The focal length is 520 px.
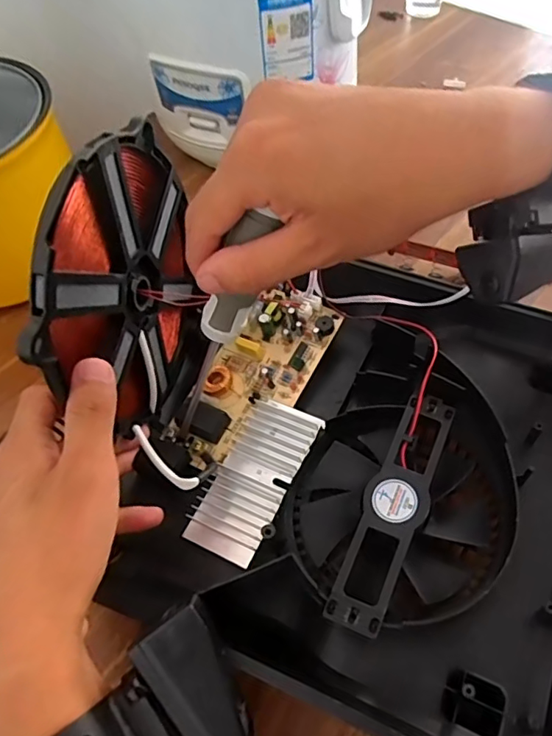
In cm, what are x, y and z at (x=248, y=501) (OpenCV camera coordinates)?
(-1.4, 8.0, 31.5)

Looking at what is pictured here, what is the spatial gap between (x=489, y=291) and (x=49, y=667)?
235 mm

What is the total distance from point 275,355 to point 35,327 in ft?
0.561

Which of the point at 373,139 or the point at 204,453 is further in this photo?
the point at 204,453

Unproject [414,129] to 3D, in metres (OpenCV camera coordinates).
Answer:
(0.052, -0.087, 0.188)

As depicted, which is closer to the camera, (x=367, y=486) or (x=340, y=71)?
(x=367, y=486)

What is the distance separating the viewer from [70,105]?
63.8cm

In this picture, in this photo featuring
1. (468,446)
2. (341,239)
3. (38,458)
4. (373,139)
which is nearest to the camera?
(373,139)

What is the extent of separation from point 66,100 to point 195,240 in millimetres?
510

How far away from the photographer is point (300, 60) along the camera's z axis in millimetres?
451

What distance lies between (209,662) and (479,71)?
71.6 cm

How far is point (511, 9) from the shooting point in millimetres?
694

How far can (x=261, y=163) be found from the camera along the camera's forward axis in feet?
0.632

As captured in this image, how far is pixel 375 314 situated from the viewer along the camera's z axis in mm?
369

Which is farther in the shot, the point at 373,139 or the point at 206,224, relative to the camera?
the point at 206,224

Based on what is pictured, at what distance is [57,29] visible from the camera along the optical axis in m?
0.589

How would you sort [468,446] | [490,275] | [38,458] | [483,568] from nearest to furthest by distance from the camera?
1. [490,275]
2. [38,458]
3. [483,568]
4. [468,446]

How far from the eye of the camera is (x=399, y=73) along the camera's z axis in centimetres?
66.3

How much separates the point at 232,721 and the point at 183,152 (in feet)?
1.650

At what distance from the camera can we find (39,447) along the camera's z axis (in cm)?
25.8

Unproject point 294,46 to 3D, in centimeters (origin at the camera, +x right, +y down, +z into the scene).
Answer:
(1.9, -26.5, 44.1)

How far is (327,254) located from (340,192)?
1.07 inches

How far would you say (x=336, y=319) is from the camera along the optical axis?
380mm
